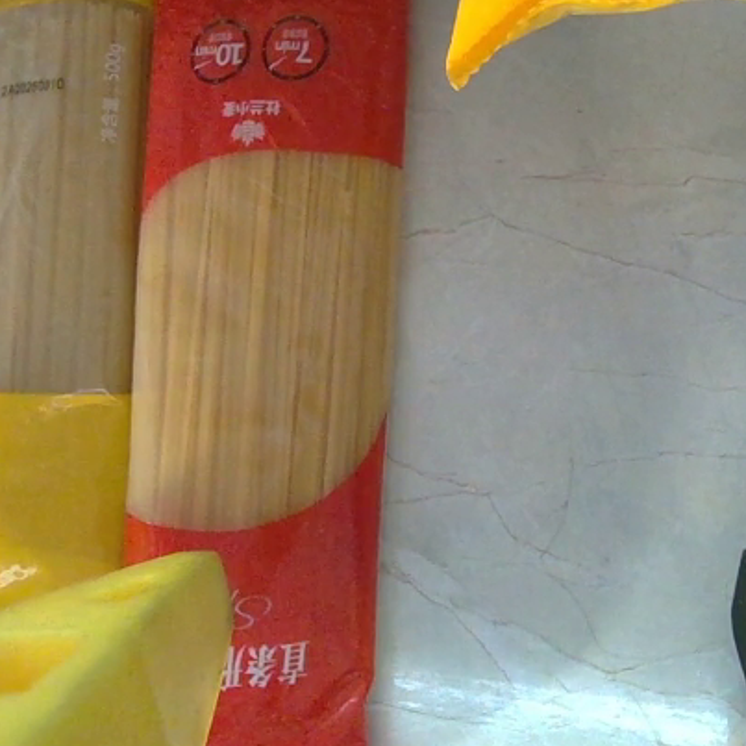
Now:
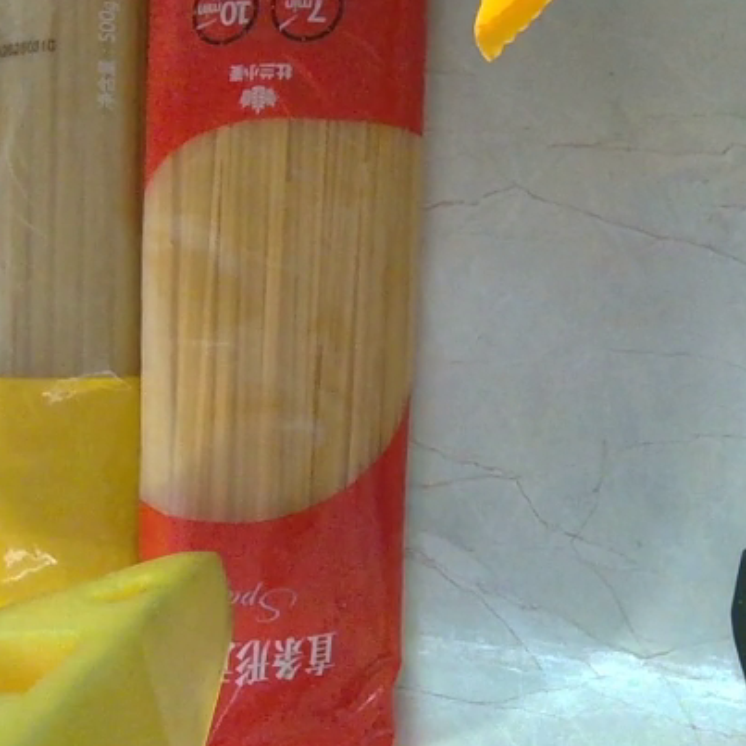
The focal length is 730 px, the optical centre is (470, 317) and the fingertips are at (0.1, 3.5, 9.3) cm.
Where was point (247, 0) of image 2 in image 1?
[240, 43]
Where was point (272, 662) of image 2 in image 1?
[246, 669]
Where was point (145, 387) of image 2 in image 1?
[135, 402]
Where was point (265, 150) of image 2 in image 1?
[253, 180]
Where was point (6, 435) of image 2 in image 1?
[1, 448]
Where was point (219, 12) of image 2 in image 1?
[215, 53]
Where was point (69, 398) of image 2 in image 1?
[63, 413]
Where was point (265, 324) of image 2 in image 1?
[249, 343]
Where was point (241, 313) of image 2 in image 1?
[227, 332]
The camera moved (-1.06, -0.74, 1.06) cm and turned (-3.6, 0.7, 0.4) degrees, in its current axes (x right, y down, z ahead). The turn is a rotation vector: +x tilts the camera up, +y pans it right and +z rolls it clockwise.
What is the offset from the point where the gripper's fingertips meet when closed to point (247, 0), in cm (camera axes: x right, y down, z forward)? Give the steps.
Match in image 1: (240, 43)
Lens distortion: small
Corrected for the turn = (240, 43) rotated by (3.6, -0.7, -0.4) degrees = (222, -10)
Parallax in x = 222 − 247 = -25 px
Pixels from centre = 222 − 470 = -248 px
Depth = (focal length × move right − pixels from centre × move ahead) ÷ parallax = (730 × (-1.06) − (-248) × 1.06) ÷ (-25) = (-773.8 − (-262.88)) ÷ (-25) = -510.92 ÷ (-25) = 20.4 cm
Right of the camera = (x − centre x) × depth ÷ focal length = (247 − 470) × 20.4 ÷ 730 = -6.2 cm
Down from the camera = (y − centre y) × depth ÷ focal length = (0 − 317) × 20.4 ÷ 730 = -8.9 cm
Offset = (right, down, depth) − fingertips = (-6.2, -8.9, 20.4) − (0.1, 3.5, 9.3) = (-6.3, -12.4, 11.1) cm
Between the fingers? no
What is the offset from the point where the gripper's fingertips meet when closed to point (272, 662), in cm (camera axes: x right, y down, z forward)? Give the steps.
Match in image 1: (246, 669)
Lens distortion: small
Corrected for the turn = (246, 669) rotated by (3.6, -0.7, -0.4) degrees = (245, 617)
Parallax in y = 617 − 662 = -45 px
Pixels from centre = 617 − 317 = 300 px
Depth = (focal length × move down − pixels from centre × move ahead) ÷ parallax = (730 × (-0.74) − 300 × 1.06) ÷ (-45) = (-540.2 − 318) ÷ (-45) = -858.2 ÷ (-45) = 19.1 cm
Right of the camera = (x − centre x) × depth ÷ focal length = (272 − 470) × 19.1 ÷ 730 = -5.2 cm
Down from the camera = (y − centre y) × depth ÷ focal length = (662 − 317) × 19.1 ÷ 730 = 9.0 cm
Offset = (right, down, depth) − fingertips = (-5.2, 9.0, 19.1) − (0.1, 3.5, 9.3) = (-5.3, 5.5, 9.8) cm
Between the fingers? no
